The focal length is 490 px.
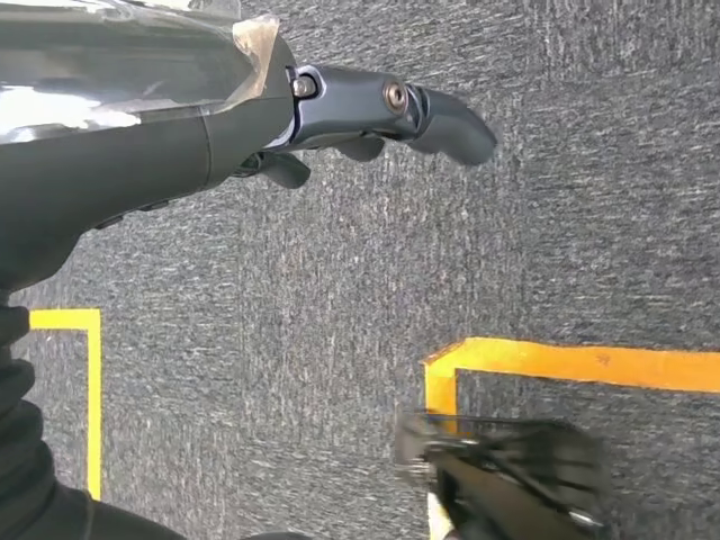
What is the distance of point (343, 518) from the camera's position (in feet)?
1.805

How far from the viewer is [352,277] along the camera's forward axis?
0.569m

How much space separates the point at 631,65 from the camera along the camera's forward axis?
45.8cm

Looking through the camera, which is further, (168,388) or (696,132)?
(168,388)

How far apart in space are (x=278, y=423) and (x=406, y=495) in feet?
0.584

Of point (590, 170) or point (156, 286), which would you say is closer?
point (590, 170)

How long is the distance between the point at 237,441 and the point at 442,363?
0.962 ft

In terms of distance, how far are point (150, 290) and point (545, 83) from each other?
0.585 m

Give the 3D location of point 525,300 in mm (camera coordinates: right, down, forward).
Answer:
(167, 31, 482)

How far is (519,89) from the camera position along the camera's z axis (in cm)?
50.3

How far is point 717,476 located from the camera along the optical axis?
402 mm

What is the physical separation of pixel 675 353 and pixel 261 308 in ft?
1.490

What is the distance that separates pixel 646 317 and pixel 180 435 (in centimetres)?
58.7

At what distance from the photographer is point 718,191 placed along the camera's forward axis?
0.419 m

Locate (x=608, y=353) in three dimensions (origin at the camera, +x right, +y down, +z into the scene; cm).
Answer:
(23.3, 7.9, 44.6)

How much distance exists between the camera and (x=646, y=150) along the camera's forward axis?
17.57 inches

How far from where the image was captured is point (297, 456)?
0.581 metres

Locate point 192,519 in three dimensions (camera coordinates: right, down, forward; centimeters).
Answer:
(-22.3, 33.3, 64.4)

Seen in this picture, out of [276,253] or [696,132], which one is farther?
[276,253]

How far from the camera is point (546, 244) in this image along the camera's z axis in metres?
0.478

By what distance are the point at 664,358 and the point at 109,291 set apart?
2.404 feet
